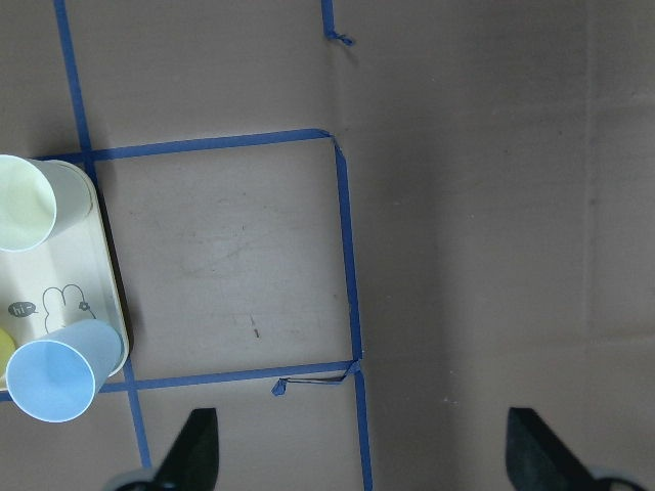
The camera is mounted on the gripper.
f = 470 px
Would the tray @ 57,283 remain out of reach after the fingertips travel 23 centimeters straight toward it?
Yes.
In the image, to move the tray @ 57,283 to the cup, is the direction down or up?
Down.
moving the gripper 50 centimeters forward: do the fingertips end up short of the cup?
No.
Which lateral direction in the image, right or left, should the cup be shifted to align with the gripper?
Right.
